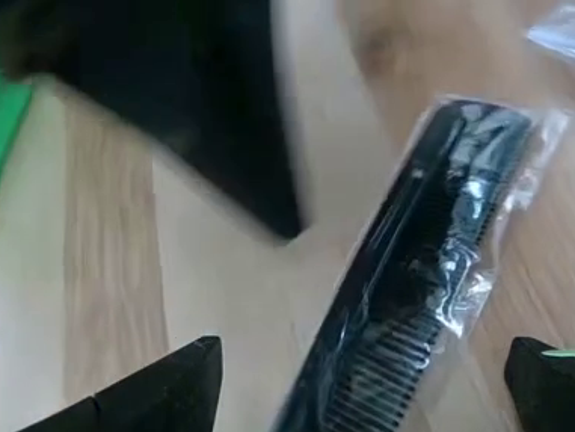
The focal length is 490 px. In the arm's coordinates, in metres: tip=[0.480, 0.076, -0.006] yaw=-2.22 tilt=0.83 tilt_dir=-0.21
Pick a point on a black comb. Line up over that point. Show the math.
Black comb: pixel (390, 311)
Going straight down, the gripper lands at: (377, 362)
Gap right in the picture ~ 0.004 m
Gap up in the picture ~ 0.012 m
Picture right, in the arm's axes = (cos(yaw), sin(yaw)) = (cos(-2.22), sin(-2.22)) = (-0.605, -0.797)
Picture up, in the arm's axes = (-sin(yaw), cos(yaw)) = (0.797, -0.605)
Move = gap right * picture right + gap up * picture up = 0.004 * (-0.605, -0.797) + 0.012 * (0.797, -0.605) = (0.007, -0.010) m
Target = tip + move = (0.480, 0.076) + (0.007, -0.010) = (0.487, 0.066) m
Length of the move = sqrt(0.007**2 + (-0.010)**2) = 0.012 m
Lined up before the move (within 0.02 m)? 0.012 < 0.02, so yes
